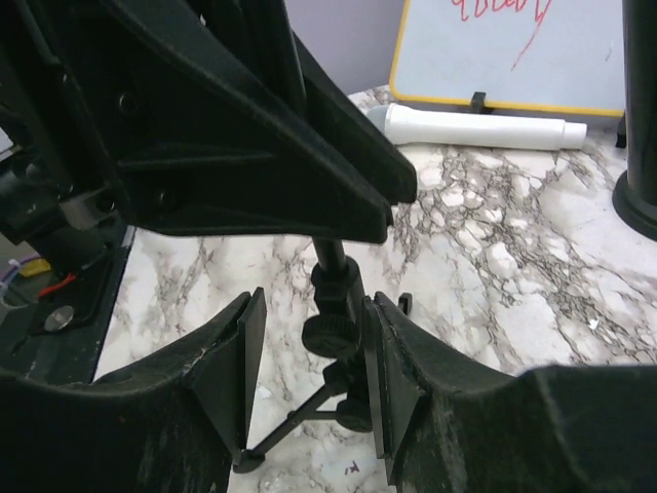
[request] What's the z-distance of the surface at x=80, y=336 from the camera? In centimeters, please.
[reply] About 38.2 centimeters
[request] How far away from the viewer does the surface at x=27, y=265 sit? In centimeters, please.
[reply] About 47.7 centimeters
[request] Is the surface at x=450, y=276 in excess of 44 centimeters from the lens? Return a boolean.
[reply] False
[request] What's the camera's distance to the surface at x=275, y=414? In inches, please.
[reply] About 11.4 inches
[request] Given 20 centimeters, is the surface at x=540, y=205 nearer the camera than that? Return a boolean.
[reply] False
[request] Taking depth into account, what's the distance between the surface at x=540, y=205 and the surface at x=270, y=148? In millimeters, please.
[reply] About 341 millimeters
